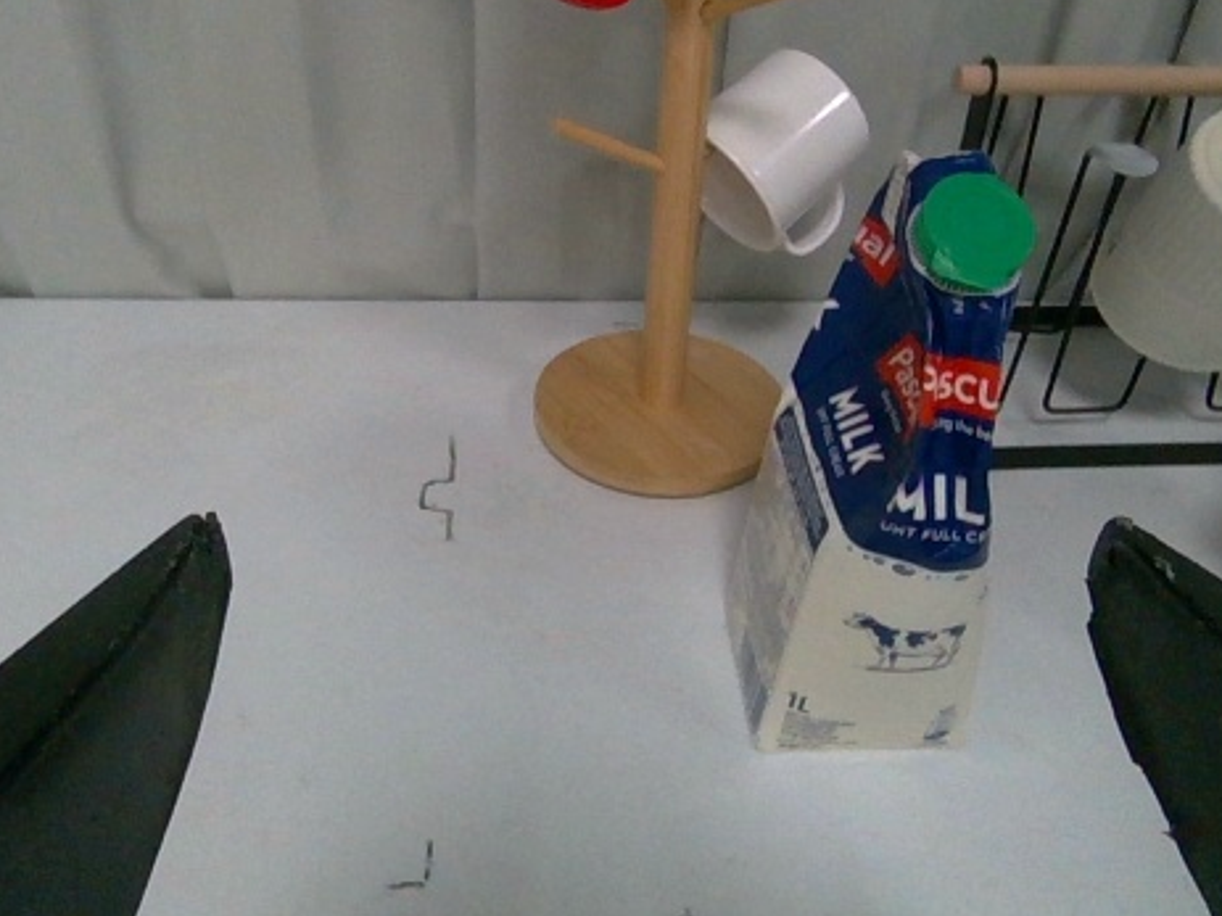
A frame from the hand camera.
The cup is smaller than the green cap near 975,228 in real life: true or false?
false
Would the claim 'the wooden mug tree sits to the left of the green cap near 975,228 from the camera's view' be accurate?
yes
Is it a mistake to think the green cap near 975,228 is smaller in real life than the cup?
no
Would moving the green cap near 975,228 leftward in the camera view bring it horizontally closer to the wooden mug tree?
yes
If a level laser beam moves upward across the image from its bottom, which of the cup or the wooden mug tree does it cross first?
the wooden mug tree
